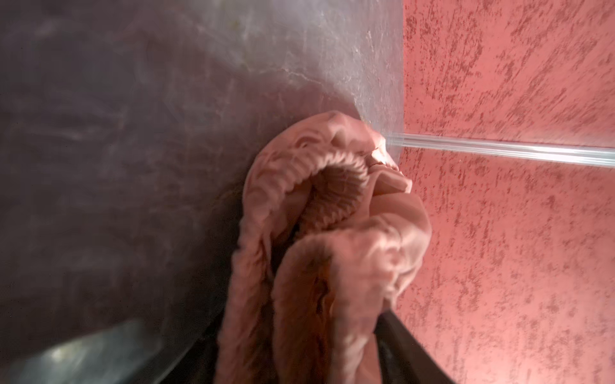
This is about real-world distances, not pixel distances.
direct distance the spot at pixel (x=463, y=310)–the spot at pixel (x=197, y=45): 901mm
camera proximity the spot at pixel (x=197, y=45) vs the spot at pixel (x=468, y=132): the spot at pixel (x=197, y=45)
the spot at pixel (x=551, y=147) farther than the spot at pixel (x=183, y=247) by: 566mm
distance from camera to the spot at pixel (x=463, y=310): 679mm
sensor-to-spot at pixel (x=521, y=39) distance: 383mm
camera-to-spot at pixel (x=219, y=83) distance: 81mm
